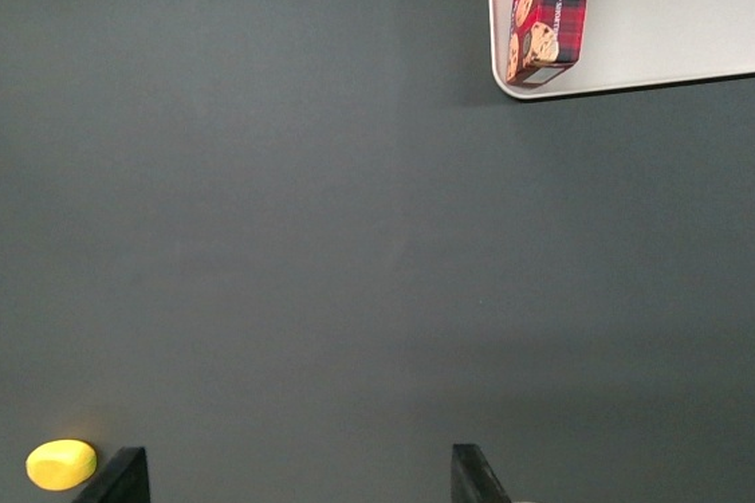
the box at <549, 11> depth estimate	43.2 cm
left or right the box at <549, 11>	right
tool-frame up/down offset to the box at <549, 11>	23.0 cm up
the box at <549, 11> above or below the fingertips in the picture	above
